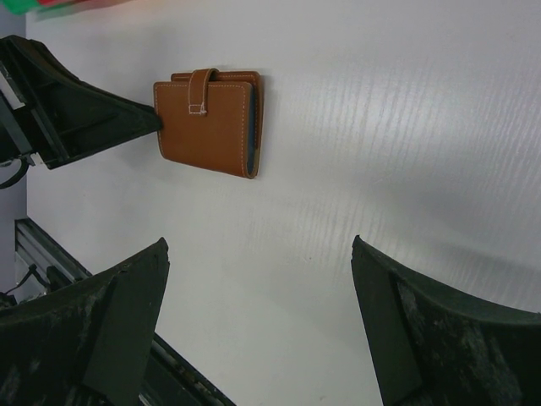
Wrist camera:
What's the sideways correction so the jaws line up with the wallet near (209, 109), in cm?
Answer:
4.3 centimetres to the left
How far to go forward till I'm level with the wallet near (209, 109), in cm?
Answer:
14.4 centimetres
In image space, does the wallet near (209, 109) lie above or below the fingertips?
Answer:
above
